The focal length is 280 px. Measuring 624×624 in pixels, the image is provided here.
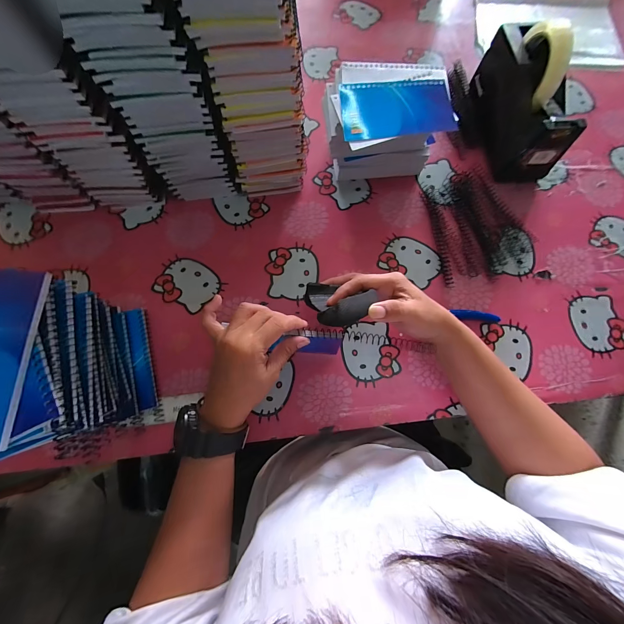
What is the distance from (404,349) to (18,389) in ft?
1.246

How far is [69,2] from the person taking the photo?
212 mm

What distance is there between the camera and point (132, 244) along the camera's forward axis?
16.37 inches

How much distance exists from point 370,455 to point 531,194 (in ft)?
1.494

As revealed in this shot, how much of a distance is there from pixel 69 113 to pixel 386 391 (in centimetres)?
46.6

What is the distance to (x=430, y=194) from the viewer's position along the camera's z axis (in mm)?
435

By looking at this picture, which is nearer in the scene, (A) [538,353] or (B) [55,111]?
(B) [55,111]

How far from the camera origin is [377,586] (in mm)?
170

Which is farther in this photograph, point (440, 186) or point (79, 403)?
point (440, 186)

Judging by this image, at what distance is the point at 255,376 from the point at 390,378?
0.188m

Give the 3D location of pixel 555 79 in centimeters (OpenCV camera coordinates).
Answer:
(31.5, -30.0, 36.6)

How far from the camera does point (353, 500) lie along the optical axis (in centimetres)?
22.9

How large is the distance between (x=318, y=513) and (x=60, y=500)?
142.2cm

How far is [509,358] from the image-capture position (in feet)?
1.252

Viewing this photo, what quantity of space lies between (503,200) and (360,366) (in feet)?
1.106

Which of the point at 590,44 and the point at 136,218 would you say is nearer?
the point at 136,218

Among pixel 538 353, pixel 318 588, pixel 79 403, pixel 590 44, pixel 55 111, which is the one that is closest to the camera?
pixel 318 588

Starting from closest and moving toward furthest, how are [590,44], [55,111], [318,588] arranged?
[318,588], [55,111], [590,44]

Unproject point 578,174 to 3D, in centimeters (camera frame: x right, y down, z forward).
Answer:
(42.4, -22.0, 45.2)

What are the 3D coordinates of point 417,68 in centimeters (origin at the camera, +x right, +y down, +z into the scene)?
(13.2, -30.3, 35.4)

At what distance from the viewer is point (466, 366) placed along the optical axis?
293mm

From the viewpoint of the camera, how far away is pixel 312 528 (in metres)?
0.203

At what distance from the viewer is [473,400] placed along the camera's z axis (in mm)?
307
